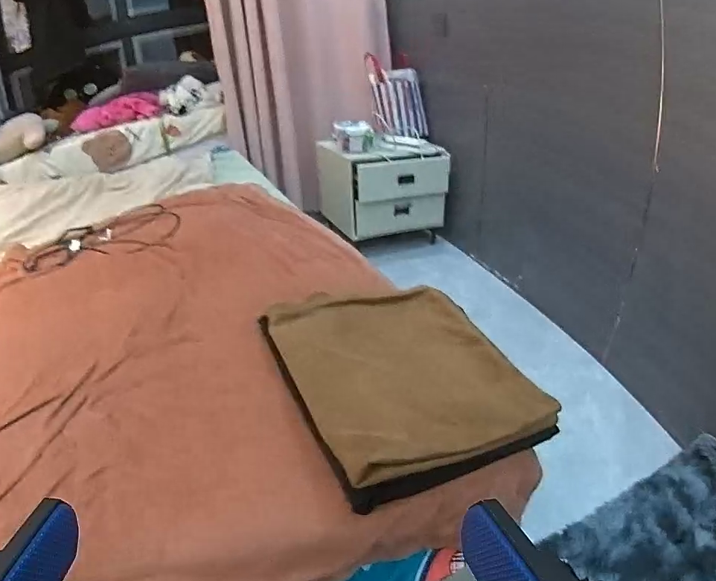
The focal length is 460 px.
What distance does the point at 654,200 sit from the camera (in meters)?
1.206

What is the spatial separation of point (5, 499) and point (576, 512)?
1147mm

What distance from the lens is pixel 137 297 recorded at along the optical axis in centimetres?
92.3

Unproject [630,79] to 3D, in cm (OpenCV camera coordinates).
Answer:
(83.2, -65.8, 115.5)

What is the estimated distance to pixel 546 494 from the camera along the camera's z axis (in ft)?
3.317

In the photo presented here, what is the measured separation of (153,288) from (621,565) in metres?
1.210

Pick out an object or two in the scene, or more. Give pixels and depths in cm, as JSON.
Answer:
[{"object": "cream nightstand", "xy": [399, 187], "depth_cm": 190.1}]

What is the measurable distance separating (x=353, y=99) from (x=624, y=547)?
1915mm

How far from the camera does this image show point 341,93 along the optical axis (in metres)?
1.978

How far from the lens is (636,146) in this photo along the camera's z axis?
121.4 cm

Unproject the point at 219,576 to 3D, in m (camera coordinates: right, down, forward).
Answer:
(-0.139, 0.299, 0.421)

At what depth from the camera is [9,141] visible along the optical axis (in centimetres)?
147.5

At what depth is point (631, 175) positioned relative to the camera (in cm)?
125.9

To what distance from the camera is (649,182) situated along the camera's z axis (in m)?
1.207
